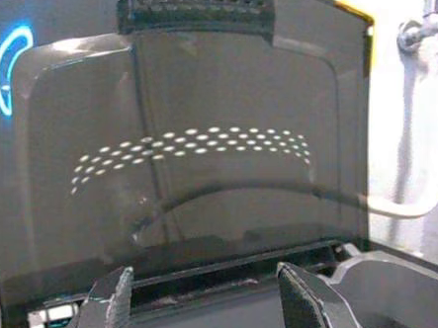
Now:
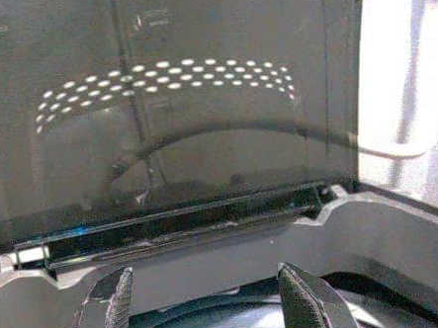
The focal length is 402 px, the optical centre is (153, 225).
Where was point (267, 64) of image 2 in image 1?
[285, 132]
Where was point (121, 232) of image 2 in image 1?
[146, 290]
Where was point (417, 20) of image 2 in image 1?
[411, 89]
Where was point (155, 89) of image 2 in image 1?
[183, 153]
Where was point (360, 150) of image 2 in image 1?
[370, 211]
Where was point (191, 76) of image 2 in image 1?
[216, 142]
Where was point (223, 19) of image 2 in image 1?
[247, 91]
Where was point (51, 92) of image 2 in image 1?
[88, 156]
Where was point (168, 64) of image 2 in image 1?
[196, 131]
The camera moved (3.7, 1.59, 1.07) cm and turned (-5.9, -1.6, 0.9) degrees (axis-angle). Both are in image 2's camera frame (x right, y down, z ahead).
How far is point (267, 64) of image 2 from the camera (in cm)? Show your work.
In image 1: (285, 132)
Lens distortion: small
With the camera's turn undone = (285, 132) rotated by (5.9, 1.6, -0.9) degrees = (300, 84)
Disparity in x = 300 − 267 = 33 px
Pixels from centre = 300 − 153 = 147 px
Depth = (focal length × move right − pixels from centre × move ahead) ÷ disparity = (402 × 3.7 − 147 × 1.07) ÷ 33 = (1487.4 − 157.29) ÷ 33 = 1330.11 ÷ 33 = 40.3 cm
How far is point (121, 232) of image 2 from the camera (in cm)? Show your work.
In image 1: (146, 290)
Lens distortion: small
With the camera's turn undone = (146, 290) rotated by (5.9, 1.6, -0.9) degrees = (158, 248)
Disparity in x = 158 − 121 = 37 px
Pixels from centre = 158 − 153 = 5 px
Depth = (focal length × move right − pixels from centre × move ahead) ÷ disparity = (402 × 3.7 − 5 × 1.07) ÷ 37 = (1487.4 − 5.35) ÷ 37 = 1482.05 ÷ 37 = 40.1 cm
